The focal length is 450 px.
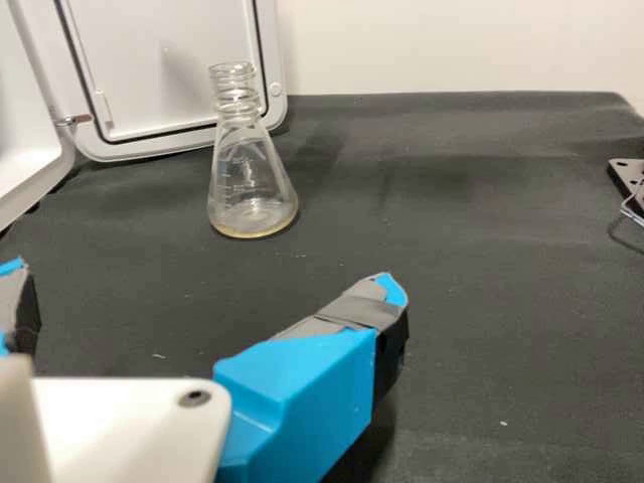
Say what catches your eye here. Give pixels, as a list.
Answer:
- clear glass flask (248, 165)

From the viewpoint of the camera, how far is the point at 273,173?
369 mm

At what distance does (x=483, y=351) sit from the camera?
0.252 meters

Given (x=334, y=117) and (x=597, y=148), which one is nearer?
(x=597, y=148)

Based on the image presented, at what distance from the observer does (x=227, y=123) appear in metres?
0.341

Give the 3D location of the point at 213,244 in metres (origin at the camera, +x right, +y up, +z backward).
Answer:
(-0.086, -0.001, -0.367)

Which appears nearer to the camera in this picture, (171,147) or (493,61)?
(171,147)

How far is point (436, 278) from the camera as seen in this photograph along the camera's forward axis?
1.019ft

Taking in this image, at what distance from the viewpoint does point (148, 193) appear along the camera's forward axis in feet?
1.512

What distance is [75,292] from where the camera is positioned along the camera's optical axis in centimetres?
32.3

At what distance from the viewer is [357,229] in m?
0.374

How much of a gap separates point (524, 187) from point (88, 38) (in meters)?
0.461

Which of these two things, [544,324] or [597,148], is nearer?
[544,324]

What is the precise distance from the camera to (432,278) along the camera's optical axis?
0.311 metres

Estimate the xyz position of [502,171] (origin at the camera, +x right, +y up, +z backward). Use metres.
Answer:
(0.184, 0.072, -0.457)

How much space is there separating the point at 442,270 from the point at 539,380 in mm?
104

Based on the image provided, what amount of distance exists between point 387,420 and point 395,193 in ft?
0.828

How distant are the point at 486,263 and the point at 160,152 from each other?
1.316 feet
